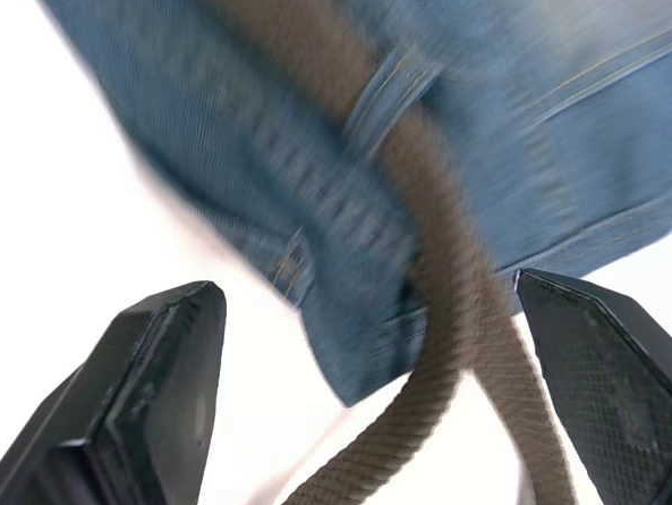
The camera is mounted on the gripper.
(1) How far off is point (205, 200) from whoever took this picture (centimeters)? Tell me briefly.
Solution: The depth of point (205, 200) is 15.9 cm.
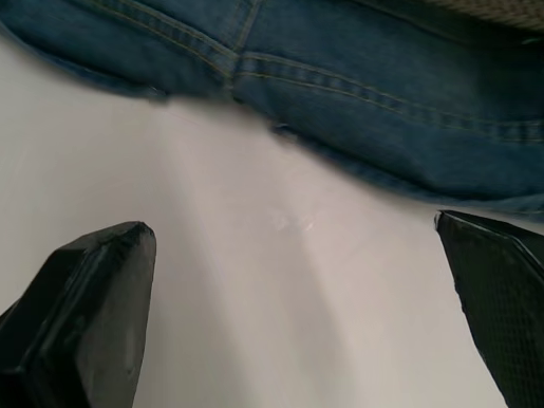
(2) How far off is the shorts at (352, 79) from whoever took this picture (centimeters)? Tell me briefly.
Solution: The depth of the shorts at (352, 79) is 17.6 cm.
